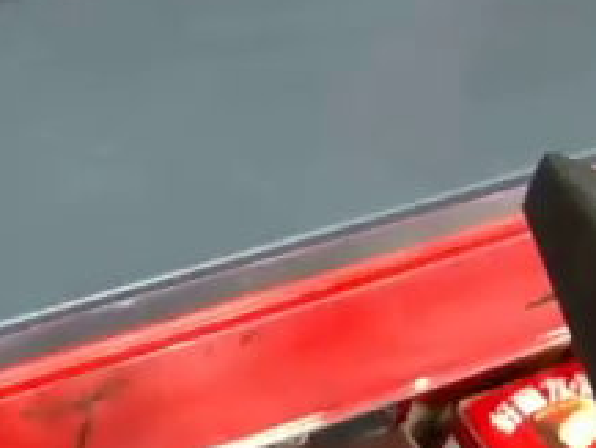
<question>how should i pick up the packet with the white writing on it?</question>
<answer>grip it gently, don't crush it</answer>
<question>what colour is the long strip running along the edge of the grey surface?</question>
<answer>bright red</answer>
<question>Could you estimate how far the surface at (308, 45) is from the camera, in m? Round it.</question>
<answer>0.28</answer>
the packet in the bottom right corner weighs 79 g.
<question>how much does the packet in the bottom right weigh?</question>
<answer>it weighs 79 g.</answer>
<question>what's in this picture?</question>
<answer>a tilted, slightly blurry view of a plain grey surface with a glossy edge strip, part of a dark gripper at the right, and a packet with white characters in the bottom corner.</answer>
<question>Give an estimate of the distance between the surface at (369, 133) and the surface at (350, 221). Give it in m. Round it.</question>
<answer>0.03</answer>
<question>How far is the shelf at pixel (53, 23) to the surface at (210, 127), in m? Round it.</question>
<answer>0.07</answer>
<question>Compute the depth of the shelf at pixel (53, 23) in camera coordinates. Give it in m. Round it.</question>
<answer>0.27</answer>
